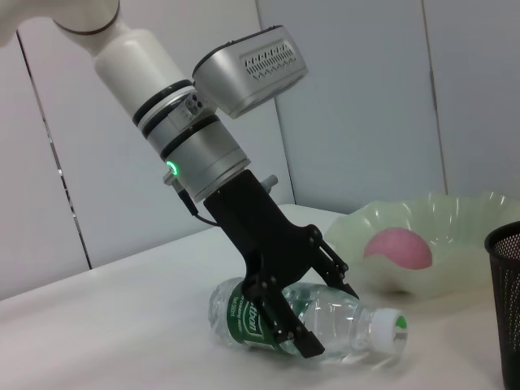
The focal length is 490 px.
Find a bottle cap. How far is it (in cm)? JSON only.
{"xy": [388, 327], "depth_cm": 37.8}
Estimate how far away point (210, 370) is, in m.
0.430
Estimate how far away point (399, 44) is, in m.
0.639
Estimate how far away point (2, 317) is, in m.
0.669
